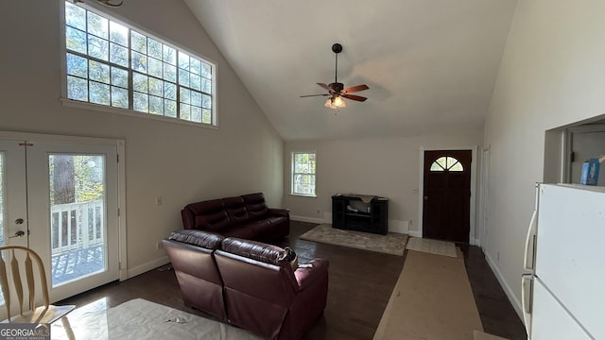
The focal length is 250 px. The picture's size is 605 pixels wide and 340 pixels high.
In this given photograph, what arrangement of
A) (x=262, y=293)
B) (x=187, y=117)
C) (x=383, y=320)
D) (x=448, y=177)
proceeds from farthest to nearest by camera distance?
(x=448, y=177) > (x=187, y=117) > (x=383, y=320) > (x=262, y=293)

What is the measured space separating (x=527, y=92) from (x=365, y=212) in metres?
4.11

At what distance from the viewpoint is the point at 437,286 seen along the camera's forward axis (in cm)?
345

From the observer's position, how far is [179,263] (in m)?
2.71

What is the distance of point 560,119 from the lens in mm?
2195

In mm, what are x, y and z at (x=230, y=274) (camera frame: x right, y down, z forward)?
(-689, 995, 2346)

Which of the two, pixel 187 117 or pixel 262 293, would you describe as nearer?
pixel 262 293

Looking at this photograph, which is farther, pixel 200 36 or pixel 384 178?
pixel 384 178

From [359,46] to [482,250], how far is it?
15.0 feet

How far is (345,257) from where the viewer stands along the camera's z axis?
455 cm

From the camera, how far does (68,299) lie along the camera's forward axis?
2.97 meters

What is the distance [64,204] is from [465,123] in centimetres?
691

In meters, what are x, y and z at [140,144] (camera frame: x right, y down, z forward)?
(-2.46, -0.38, 3.73)

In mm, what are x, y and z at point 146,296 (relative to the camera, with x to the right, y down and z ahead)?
(-1975, 1603, 3127)

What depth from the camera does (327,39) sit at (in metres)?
4.12

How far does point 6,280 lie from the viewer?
1.71 meters

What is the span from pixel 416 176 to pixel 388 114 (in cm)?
168

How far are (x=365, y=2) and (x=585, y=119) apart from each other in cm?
283

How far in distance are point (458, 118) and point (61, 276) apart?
6958 mm

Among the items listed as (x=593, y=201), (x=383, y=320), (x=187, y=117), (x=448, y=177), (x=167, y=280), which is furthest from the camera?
(x=448, y=177)

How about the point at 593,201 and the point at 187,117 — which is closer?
the point at 593,201

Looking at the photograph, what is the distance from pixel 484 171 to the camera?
16.5ft

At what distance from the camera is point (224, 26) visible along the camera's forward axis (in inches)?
177
